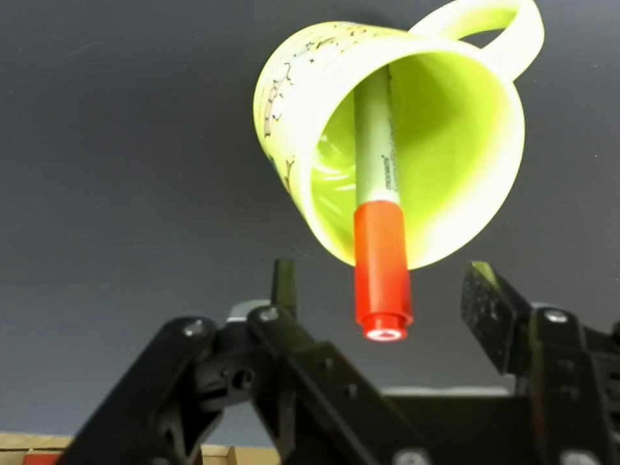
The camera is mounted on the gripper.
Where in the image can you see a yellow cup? x=444, y=151
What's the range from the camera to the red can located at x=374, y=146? not in this picture
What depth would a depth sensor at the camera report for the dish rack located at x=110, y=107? not found
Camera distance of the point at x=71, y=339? 268 mm
